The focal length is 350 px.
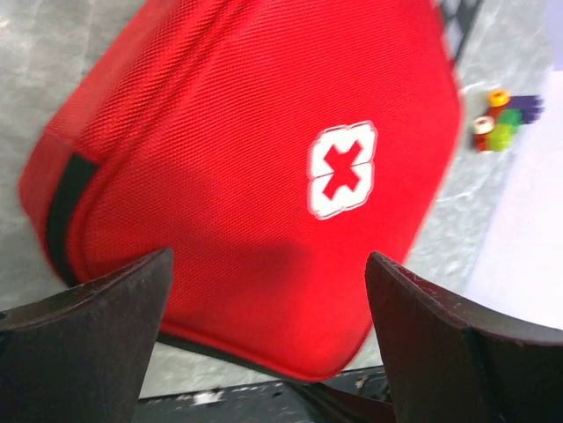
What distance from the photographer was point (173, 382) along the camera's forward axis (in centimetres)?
28.1

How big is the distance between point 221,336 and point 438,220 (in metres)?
0.477

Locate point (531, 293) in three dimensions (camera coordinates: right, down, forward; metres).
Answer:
(0.519, 0.163, 0.703)

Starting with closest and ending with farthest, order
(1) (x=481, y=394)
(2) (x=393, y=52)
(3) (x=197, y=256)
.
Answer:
(1) (x=481, y=394) < (3) (x=197, y=256) < (2) (x=393, y=52)

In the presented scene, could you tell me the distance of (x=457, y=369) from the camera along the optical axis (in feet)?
0.230

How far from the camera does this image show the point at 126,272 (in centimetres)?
11.2

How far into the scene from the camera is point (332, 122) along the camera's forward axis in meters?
0.189

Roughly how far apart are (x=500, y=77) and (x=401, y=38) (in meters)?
0.494

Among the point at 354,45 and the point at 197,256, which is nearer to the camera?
the point at 197,256

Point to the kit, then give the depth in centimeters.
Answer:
(246, 167), 16.3 centimeters

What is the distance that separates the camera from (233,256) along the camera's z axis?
0.173 meters

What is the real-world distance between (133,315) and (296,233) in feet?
0.339

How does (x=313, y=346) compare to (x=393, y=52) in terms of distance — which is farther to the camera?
(x=313, y=346)

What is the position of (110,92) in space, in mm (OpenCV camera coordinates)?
(-63, -45, 127)

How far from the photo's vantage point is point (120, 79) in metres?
0.127

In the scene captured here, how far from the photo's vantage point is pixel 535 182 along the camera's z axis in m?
0.751

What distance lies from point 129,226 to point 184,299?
0.146ft

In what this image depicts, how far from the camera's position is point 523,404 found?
2.20 inches
